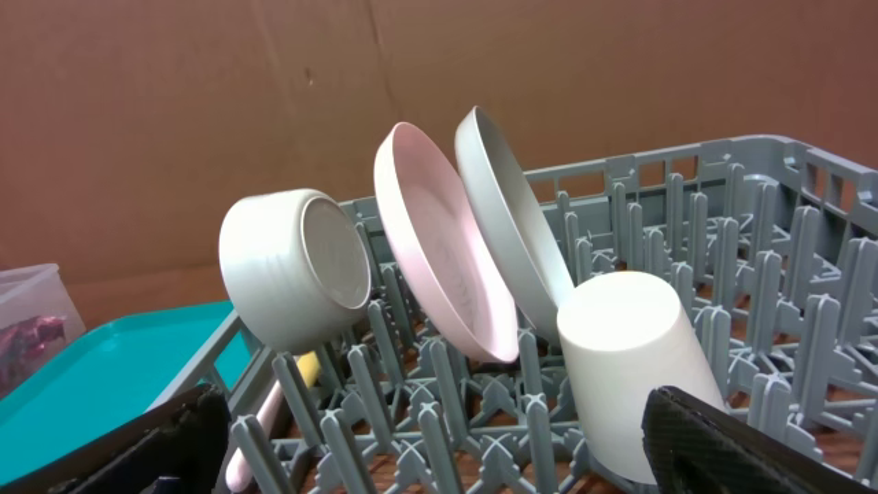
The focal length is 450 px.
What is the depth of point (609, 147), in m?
0.56
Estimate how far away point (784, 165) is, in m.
0.42
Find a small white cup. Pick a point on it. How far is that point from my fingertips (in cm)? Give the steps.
Where the fingertips would meet: pixel (433, 408), depth ≈ 9.5 cm
Small white cup: pixel (629, 342), depth ≈ 19.0 cm
Forward = object depth - fingertip depth = 19.0 - 9.5 = 9.5 cm
Right of the fingertips ≈ 8.3 cm
Down from the fingertips ≈ 0.7 cm
Total distance = √(forward² + right² + down²) = √(9.5² + 8.3² + 0.7²) = 12.6 cm
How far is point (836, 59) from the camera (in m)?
0.48
